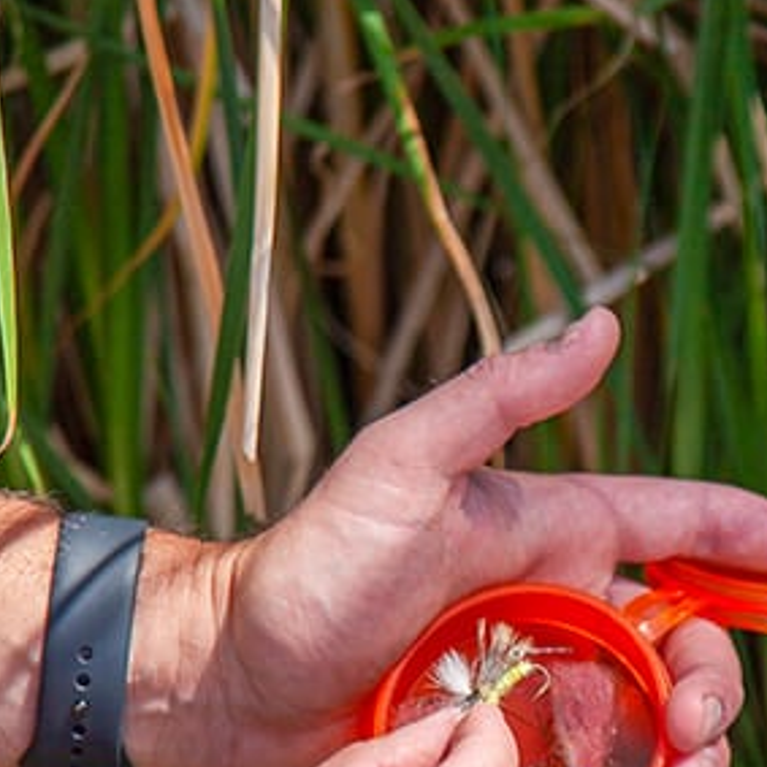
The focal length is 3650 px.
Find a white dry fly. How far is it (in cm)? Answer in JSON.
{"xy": [489, 668], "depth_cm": 82.4}
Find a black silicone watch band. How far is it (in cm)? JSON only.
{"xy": [88, 654], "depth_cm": 84.9}
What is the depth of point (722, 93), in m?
0.89
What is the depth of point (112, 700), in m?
0.85
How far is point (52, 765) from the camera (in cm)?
85.3
